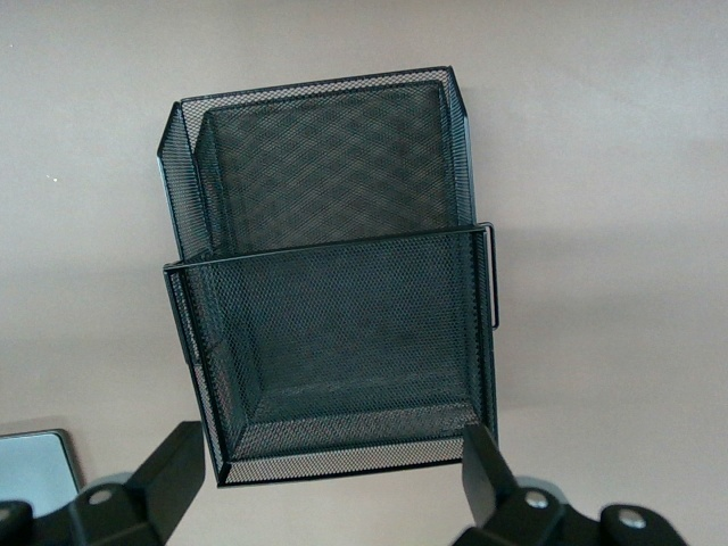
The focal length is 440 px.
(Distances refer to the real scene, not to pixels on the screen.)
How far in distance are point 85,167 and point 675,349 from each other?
69.5 centimetres

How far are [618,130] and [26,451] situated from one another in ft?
2.56

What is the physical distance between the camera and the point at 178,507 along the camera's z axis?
0.13 meters

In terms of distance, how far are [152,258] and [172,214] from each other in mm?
166

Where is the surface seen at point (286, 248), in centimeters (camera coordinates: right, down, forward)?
(-6.1, -2.0, 33.1)

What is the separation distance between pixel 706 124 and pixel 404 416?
0.44 meters

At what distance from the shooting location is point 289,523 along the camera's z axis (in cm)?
56.2

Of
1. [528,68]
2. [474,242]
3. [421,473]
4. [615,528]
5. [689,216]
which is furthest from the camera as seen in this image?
[421,473]

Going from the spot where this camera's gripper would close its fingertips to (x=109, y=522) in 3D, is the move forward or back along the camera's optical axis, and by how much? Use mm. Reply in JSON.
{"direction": "back", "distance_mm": 67}

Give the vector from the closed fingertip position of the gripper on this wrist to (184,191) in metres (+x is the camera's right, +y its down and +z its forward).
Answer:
(-0.145, -0.131, 0.211)

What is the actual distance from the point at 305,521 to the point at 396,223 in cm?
39.7

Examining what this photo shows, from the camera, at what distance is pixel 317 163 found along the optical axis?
18.35 inches

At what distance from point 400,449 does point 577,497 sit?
316 mm

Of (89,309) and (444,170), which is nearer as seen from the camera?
(444,170)

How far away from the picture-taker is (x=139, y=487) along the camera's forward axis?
113 millimetres

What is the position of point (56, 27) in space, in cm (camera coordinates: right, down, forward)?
(-31.1, -24.8, 43.7)

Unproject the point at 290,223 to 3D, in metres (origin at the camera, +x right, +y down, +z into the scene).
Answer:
(-0.083, -0.056, 0.481)

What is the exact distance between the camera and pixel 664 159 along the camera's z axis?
1.524ft

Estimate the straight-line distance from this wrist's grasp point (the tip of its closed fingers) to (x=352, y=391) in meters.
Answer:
0.36

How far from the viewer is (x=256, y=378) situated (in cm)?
50.6

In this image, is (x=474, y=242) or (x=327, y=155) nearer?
(x=474, y=242)

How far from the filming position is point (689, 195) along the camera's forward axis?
47.3cm

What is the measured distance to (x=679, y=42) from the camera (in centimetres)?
44.0

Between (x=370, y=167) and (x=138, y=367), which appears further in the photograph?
(x=138, y=367)

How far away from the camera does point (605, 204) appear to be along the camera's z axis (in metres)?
0.47

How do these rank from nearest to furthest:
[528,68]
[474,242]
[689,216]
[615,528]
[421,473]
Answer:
[615,528] → [474,242] → [528,68] → [689,216] → [421,473]

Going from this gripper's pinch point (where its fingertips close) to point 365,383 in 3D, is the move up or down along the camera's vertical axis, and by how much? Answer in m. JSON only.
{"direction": "down", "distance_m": 0.068}
